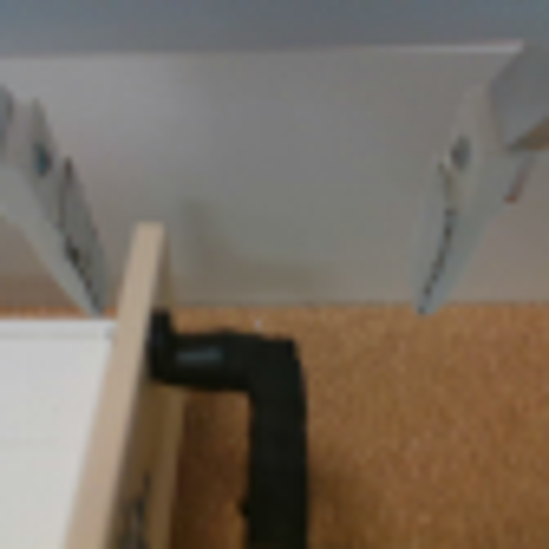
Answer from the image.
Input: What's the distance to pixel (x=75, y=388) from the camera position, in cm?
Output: Looks like 38.3 cm.
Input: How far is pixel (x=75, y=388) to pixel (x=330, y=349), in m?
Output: I get 0.229 m.
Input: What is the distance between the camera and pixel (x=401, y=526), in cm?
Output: Roughly 45.8 cm from the viewpoint.
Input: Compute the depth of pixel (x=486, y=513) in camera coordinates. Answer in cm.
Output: 46.7 cm, roughly.
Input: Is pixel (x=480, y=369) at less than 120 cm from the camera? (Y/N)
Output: Y.
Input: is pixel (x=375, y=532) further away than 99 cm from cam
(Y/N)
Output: N.
